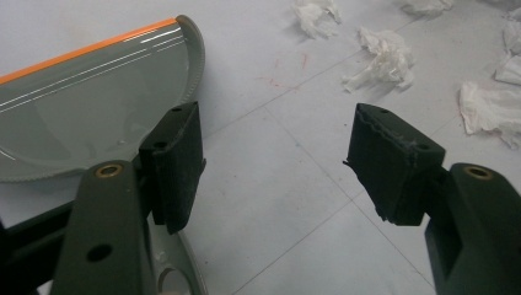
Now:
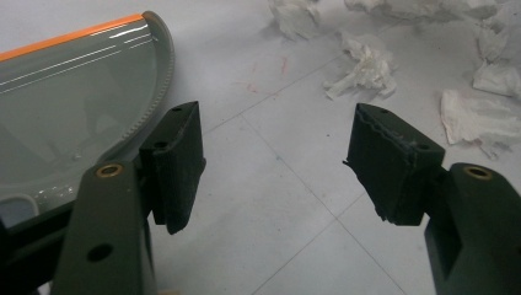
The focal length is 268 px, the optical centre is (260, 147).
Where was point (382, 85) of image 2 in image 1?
[400, 78]
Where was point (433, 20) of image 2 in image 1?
[455, 14]
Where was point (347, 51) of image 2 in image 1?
[365, 46]
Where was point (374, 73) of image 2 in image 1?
[390, 66]
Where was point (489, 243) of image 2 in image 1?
on the gripper
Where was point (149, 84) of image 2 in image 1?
[182, 80]
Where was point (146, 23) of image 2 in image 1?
[179, 27]
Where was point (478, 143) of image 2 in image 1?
[498, 133]
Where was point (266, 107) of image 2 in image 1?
[287, 99]
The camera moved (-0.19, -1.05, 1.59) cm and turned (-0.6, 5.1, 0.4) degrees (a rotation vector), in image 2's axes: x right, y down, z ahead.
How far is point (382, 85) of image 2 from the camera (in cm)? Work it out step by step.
Same point in image 1: (400, 78)
Lens distortion: small
Corrected for the turn = (400, 78) rotated by (0.6, -5.1, -0.4) degrees = (371, 77)
Disparity in x = 371 - 382 = -11 px
Pixels from centre = 371 - 260 = 111 px
Depth = (focal length × move right - pixels from centre × move ahead) / disparity = (268 × (-0.19) - 111 × 1.59) / (-11) = (-50.92 - 176.49) / (-11) = -227.41 / (-11) = 20.7 cm
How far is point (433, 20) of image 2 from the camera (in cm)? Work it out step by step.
Same point in image 1: (455, 14)
Lens distortion: small
Corrected for the turn = (455, 14) rotated by (0.6, -5.1, -0.4) degrees = (421, 17)
Disparity in x = 421 - 433 = -12 px
Pixels from centre = 421 - 260 = 161 px
Depth = (focal length × move right - pixels from centre × move ahead) / disparity = (268 × (-0.19) - 161 × 1.59) / (-12) = (-50.92 - 255.99) / (-12) = -306.91 / (-12) = 25.6 cm
